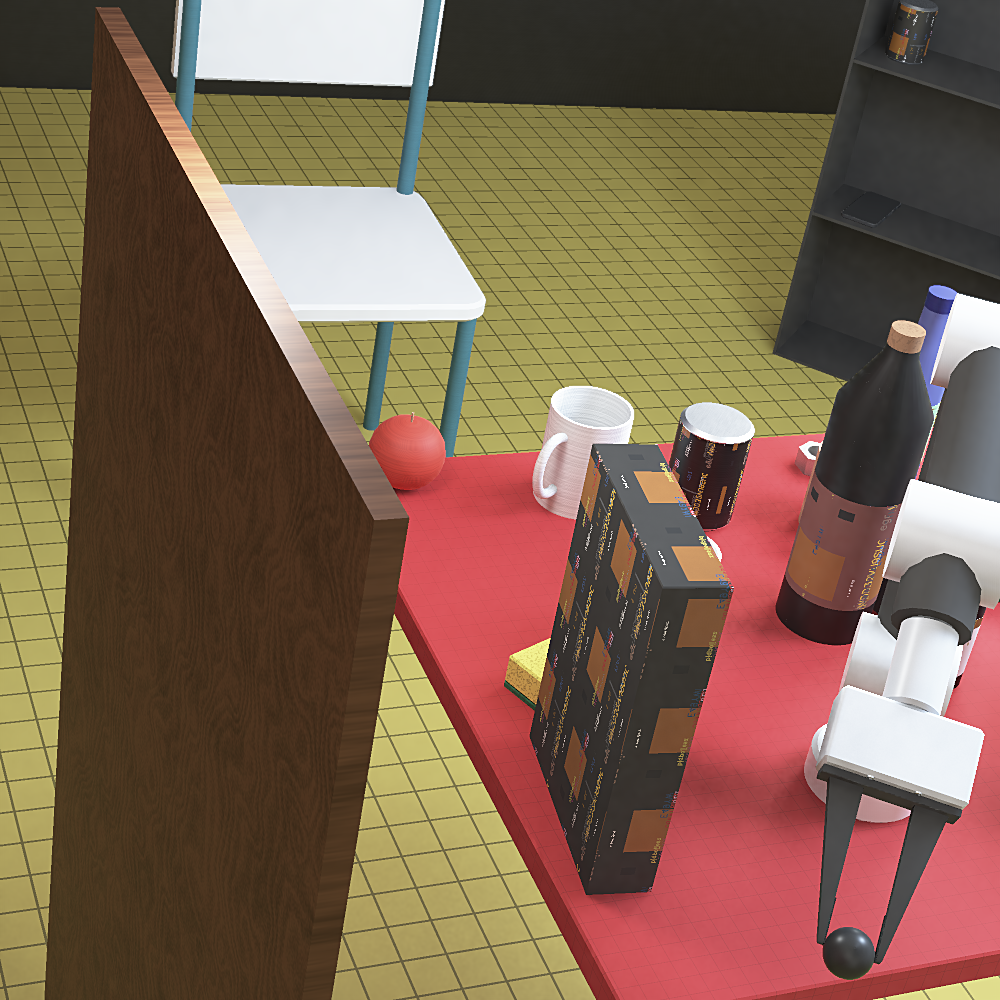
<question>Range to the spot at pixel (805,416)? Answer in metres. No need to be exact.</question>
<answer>3.8 m</answer>
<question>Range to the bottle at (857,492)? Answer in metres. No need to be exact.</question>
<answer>1.8 m</answer>
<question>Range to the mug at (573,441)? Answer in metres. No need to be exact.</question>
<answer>1.9 m</answer>
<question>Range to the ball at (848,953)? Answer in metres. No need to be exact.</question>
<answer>1.3 m</answer>
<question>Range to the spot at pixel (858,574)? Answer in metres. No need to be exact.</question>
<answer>1.8 m</answer>
